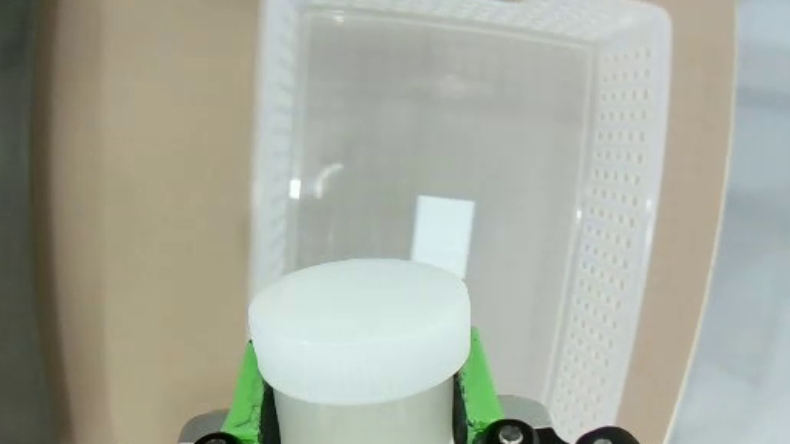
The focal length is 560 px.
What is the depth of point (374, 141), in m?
0.33
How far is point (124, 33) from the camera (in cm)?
31.1
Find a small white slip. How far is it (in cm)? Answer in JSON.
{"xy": [445, 235], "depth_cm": 34.5}
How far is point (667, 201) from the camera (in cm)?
34.8
